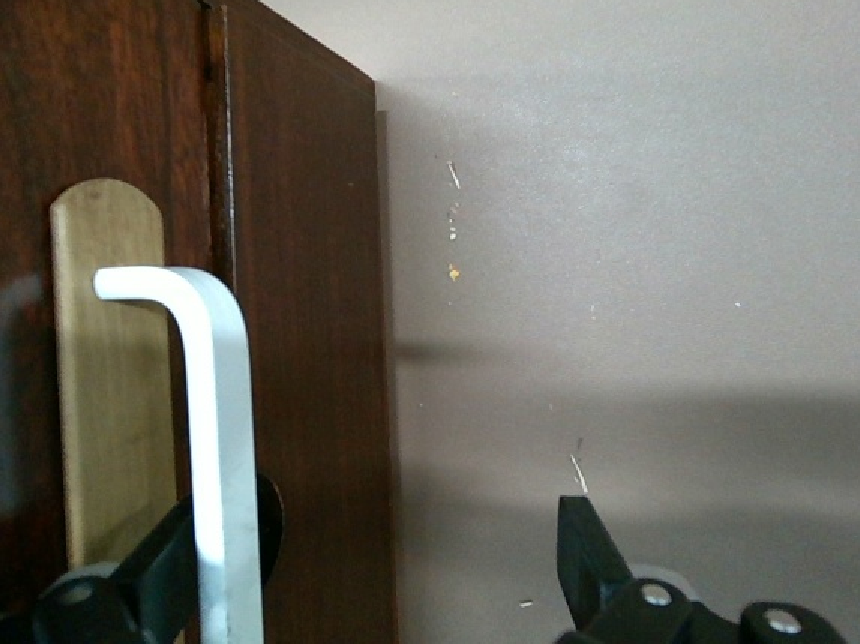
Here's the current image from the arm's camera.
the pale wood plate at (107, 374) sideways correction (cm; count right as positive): -6.2
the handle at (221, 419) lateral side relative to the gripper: left
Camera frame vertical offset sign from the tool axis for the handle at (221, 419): up
